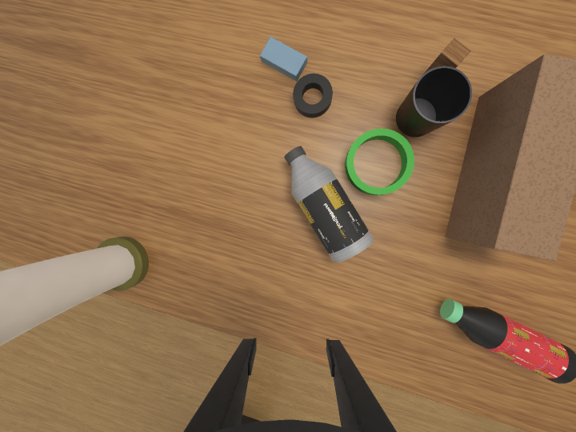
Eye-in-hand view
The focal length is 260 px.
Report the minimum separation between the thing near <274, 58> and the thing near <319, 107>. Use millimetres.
approx. 7 millimetres
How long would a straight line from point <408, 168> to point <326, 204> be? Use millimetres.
approx. 137 millimetres
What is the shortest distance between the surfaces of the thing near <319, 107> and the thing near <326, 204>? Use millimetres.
approx. 54 millimetres
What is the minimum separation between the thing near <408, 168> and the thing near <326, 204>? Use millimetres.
approx. 20 millimetres
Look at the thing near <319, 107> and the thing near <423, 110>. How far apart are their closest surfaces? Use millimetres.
approx. 99 millimetres
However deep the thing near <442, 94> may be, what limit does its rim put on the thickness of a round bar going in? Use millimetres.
approx. 63 millimetres
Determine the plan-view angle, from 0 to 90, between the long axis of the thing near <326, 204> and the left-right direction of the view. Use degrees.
approx. 58 degrees
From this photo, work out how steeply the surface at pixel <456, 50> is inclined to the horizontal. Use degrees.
approx. 0 degrees
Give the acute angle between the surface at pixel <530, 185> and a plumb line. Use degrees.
approx. 90 degrees
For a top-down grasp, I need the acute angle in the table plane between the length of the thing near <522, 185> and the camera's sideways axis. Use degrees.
approx. 78 degrees
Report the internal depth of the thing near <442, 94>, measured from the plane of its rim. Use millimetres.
approx. 78 millimetres
